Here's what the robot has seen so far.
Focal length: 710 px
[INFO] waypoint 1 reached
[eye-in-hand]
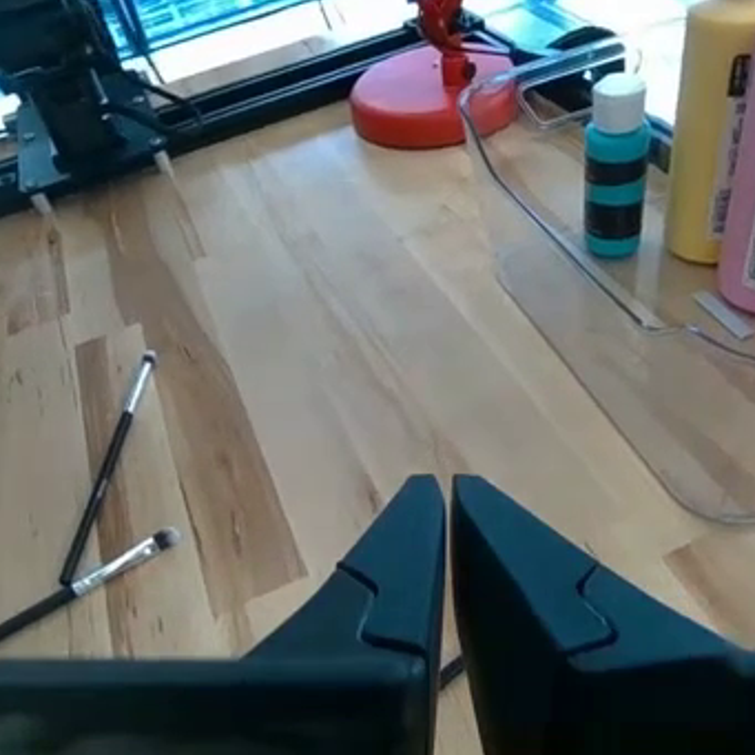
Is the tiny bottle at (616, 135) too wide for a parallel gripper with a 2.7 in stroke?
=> no
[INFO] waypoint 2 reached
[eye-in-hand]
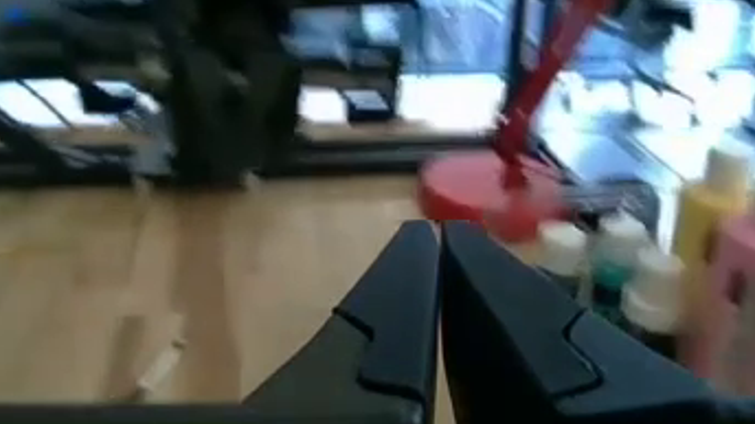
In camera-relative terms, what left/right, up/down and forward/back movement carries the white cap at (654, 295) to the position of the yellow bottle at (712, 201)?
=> right: 1.2 in; up: 2.1 in; back: 0.1 in
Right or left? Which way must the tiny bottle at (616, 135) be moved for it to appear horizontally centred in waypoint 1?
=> left
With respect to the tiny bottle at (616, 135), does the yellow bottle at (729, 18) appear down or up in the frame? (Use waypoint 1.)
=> up
